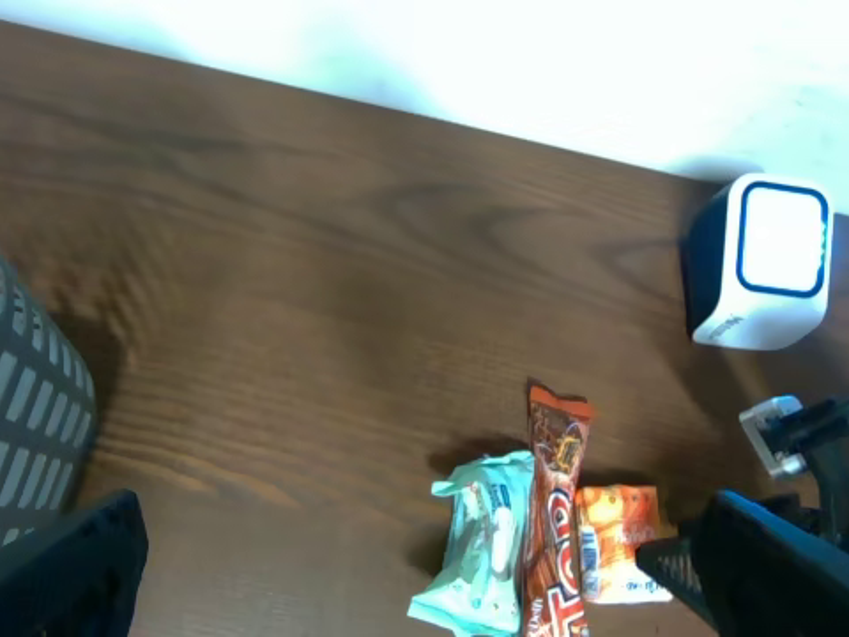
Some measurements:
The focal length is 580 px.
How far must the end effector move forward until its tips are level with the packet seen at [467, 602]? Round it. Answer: 17 cm
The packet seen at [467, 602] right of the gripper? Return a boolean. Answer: true
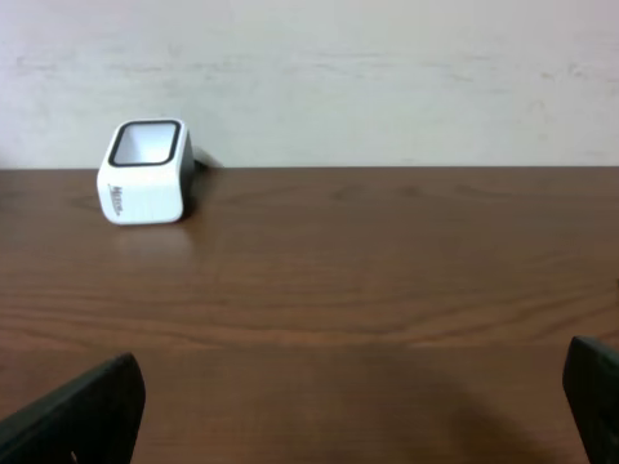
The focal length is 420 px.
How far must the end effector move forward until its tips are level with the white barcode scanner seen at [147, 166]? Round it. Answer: 37 cm
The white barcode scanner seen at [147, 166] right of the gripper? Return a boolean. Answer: false
